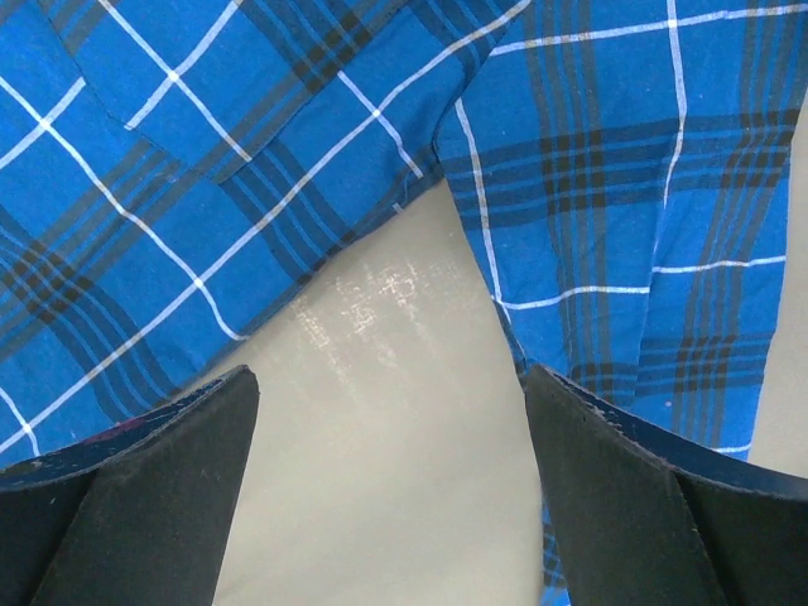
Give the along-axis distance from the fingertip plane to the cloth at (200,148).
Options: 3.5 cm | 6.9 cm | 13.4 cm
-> 13.4 cm
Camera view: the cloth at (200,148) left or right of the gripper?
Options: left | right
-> left
